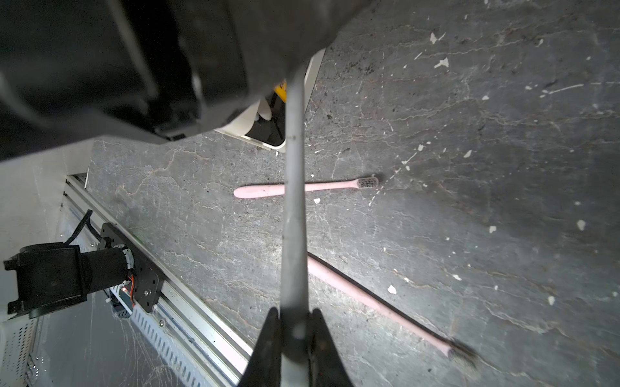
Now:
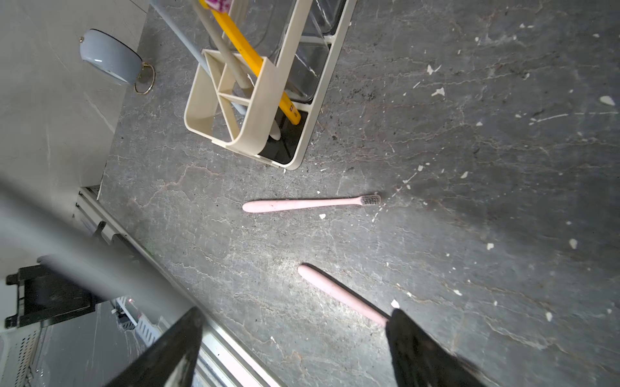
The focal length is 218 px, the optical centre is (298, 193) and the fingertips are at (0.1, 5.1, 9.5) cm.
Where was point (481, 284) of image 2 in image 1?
[481, 269]
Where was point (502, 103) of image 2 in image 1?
[512, 73]
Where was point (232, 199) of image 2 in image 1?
[223, 184]
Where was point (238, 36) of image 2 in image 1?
out of view
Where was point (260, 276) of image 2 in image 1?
[253, 263]
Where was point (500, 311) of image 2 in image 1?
[500, 295]
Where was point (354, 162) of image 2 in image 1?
[350, 142]
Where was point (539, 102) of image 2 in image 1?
[552, 71]
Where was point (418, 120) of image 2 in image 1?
[419, 95]
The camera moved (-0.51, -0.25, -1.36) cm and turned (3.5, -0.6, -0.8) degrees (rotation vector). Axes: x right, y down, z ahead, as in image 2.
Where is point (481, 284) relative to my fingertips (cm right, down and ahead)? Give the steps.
Same point in image 1: (481, 269)
Lens distortion: small
Without the rotation = (481, 269) rotated by (-3.5, 0.6, 0.8) degrees = (488, 288)
Disparity in x = 488 - 481 = 7 px, too small to triangulate
Estimated depth ~ 19.1 cm
Right of the camera ~ 16.1 cm
Down from the camera ~ 7.5 cm
From the fingertips = (right, down, depth) - fingertips = (16.1, 7.5, 19.1) - (0.1, 5.1, 9.5) = (16.0, 2.4, 9.6) cm
Would the fingertips close on that exact spot? no
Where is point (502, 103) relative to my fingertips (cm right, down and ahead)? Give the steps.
Same point in image 1: (512, 73)
Lens distortion: small, but non-square pixels can throw off triangulation
Estimated depth ~ 19.4 cm
Right of the camera ~ 18.3 cm
Down from the camera ~ -7.6 cm
From the fingertips = (right, down, depth) - fingertips = (18.3, -7.6, 19.4) - (0.1, 5.1, 9.5) = (18.2, -12.7, 9.9) cm
Would the fingertips close on that exact spot? no
